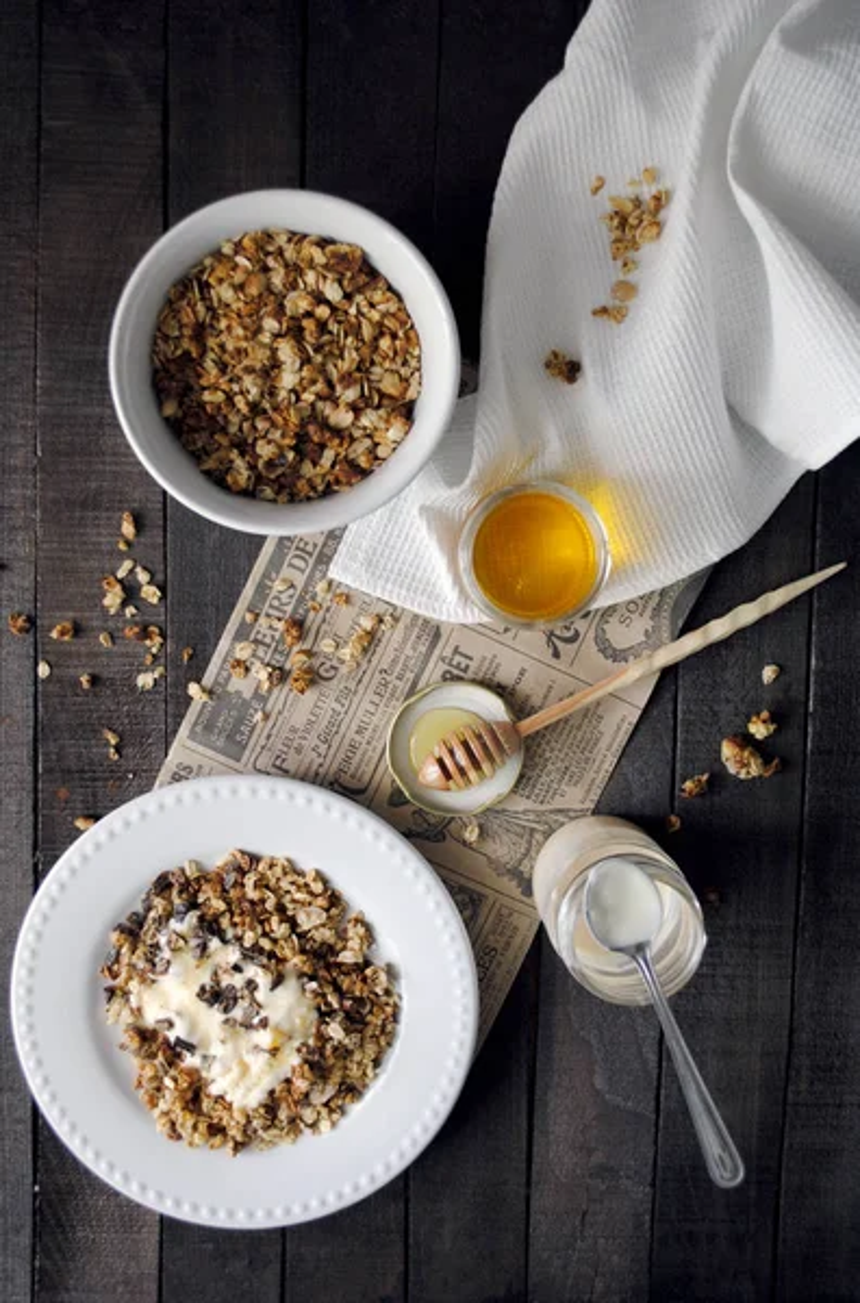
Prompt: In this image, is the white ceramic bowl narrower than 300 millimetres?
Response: yes

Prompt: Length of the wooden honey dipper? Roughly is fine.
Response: 209 millimetres

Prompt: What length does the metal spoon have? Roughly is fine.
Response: 144 millimetres

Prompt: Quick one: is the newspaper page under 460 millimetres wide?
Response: yes

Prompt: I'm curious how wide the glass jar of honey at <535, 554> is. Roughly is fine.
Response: 65 millimetres

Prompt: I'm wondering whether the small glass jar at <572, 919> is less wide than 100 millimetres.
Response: yes

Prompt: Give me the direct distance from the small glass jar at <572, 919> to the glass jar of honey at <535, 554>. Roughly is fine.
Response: 158 millimetres

